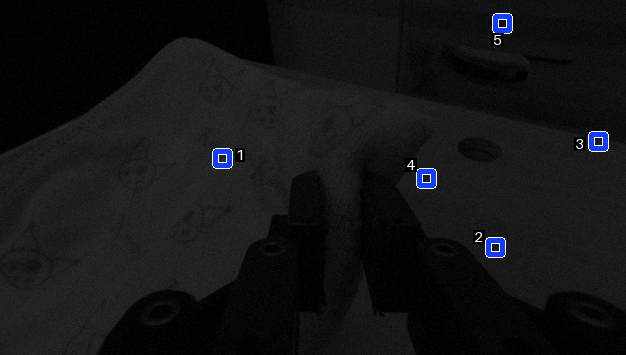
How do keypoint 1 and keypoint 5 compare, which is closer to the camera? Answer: keypoint 1
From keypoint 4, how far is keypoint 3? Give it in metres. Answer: approximately 0.221 m
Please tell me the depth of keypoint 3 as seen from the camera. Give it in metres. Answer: approximately 0.383 m
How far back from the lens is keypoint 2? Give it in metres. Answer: approximately 0.287 m
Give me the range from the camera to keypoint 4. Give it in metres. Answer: approximately 0.361 m
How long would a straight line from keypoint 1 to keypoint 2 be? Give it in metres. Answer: approximately 0.259 m
